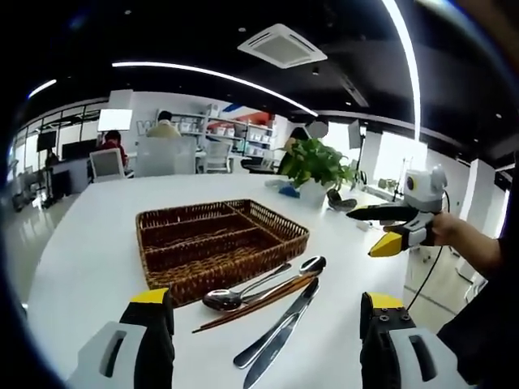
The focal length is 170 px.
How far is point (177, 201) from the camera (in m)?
0.534
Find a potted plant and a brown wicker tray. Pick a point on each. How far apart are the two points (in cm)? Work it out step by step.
Potted plant: pixel (316, 170), depth ~ 70.7 cm
Brown wicker tray: pixel (199, 249), depth ~ 27.9 cm
Offset in the image plane ~ 40.5 cm
Depth offset = 70.7 - 27.9 = 42.8 cm
Straight-line distance = sqrt(offset in the image plane**2 + depth offset**2) = sqrt(40.5**2 + 42.8**2) = 58.9 cm
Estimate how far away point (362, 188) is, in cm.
276.0
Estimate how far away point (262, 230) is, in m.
0.365
